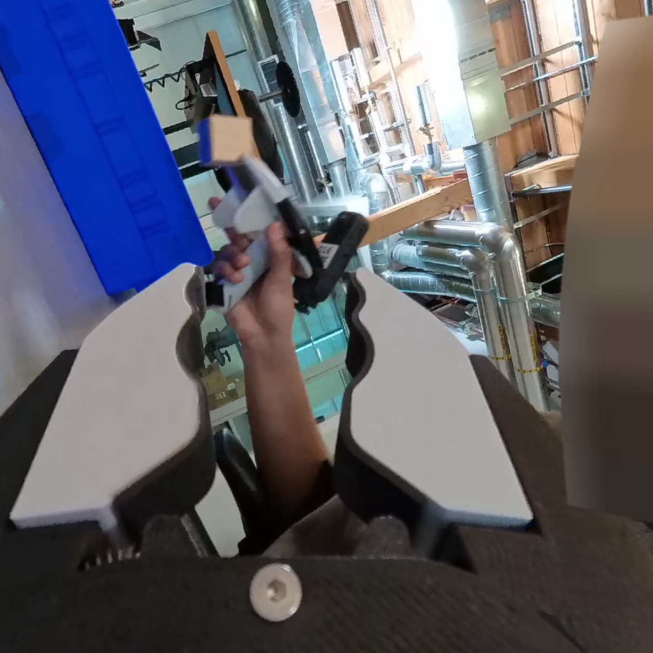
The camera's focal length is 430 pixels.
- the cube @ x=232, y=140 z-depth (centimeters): 38.4
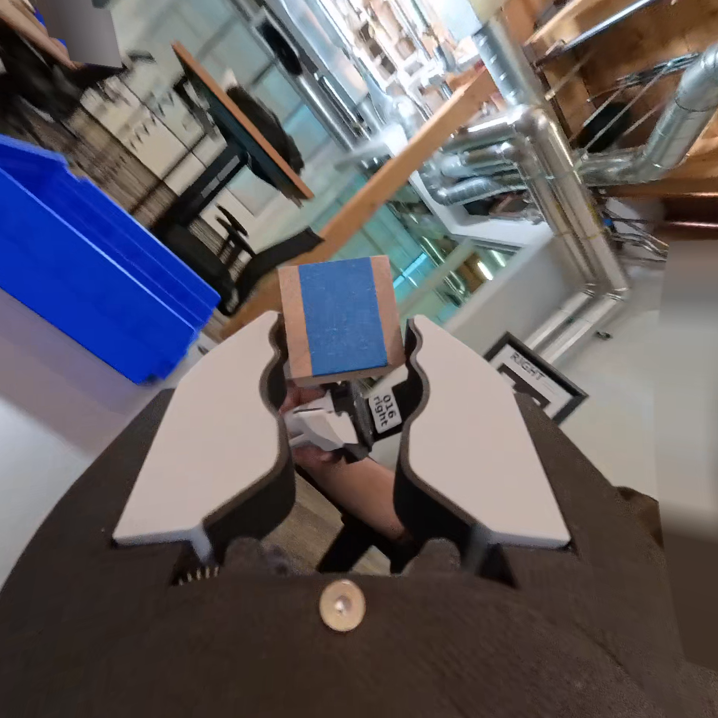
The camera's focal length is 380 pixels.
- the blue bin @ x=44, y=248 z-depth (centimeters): 36.6
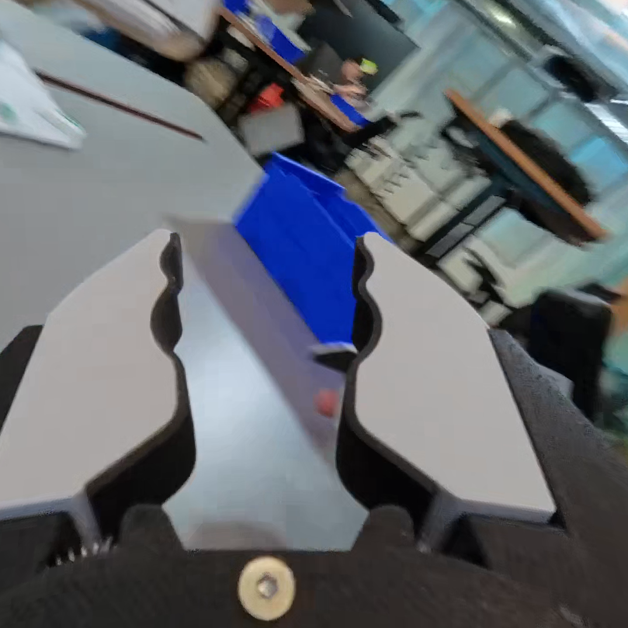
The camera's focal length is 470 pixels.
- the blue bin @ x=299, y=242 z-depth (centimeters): 52.9
